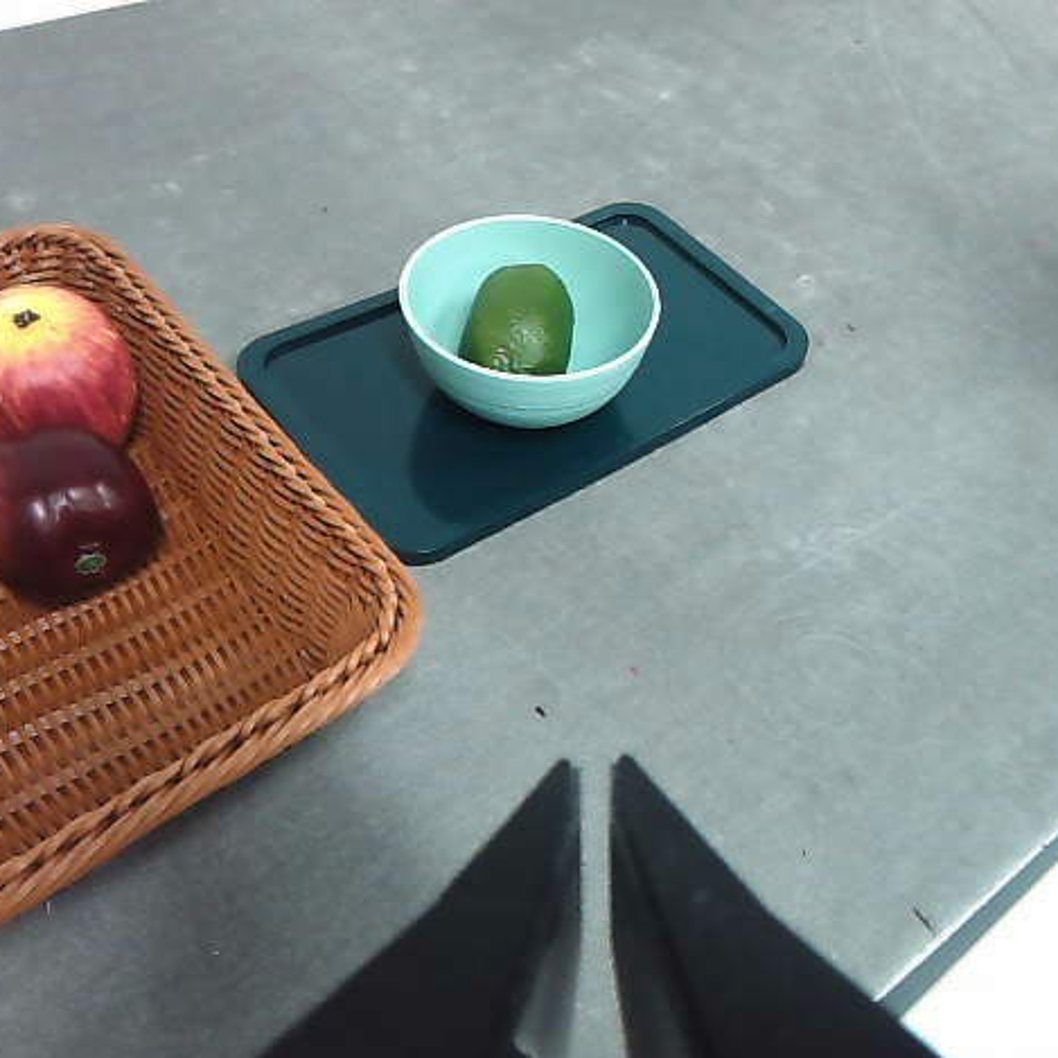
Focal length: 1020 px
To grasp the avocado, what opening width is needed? 50 mm
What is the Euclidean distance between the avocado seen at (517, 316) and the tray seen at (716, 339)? 122 mm
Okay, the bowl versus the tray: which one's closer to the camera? the bowl
